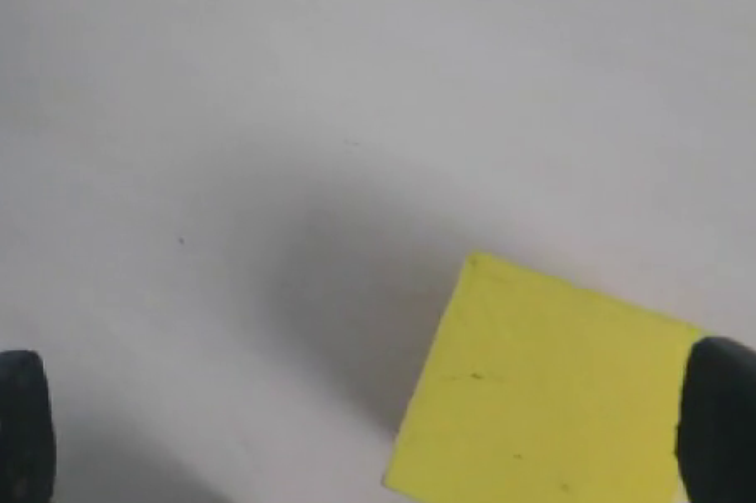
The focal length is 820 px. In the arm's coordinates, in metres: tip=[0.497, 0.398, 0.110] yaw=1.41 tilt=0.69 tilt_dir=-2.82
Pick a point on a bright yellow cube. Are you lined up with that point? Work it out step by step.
Bright yellow cube: at (547, 444)
Where the gripper would land, going straight down: (474, 397)
Error right in the picture: about 0.017 m
Error up in the picture: about -0.009 m
Picture right, in the arm's axes = (cos(yaw), sin(yaw)) = (cos(1.41), sin(1.41)) = (0.160, 0.987)
Picture up, in the arm's axes = (-sin(yaw), cos(yaw)) = (-0.987, 0.160)
Move = error right * picture right + error up * picture up = 0.017 * (0.160, 0.987) + (-0.009) * (-0.987, 0.160) = (0.012, 0.015) m
Goal = tip + move = (0.497, 0.398) + (0.012, 0.015) = (0.509, 0.413) m
Length of the move = sqrt(0.012^2 + 0.015^2) = 0.019 m
Lined up (within 0.02 m)? 0.019 < 0.02, so yes
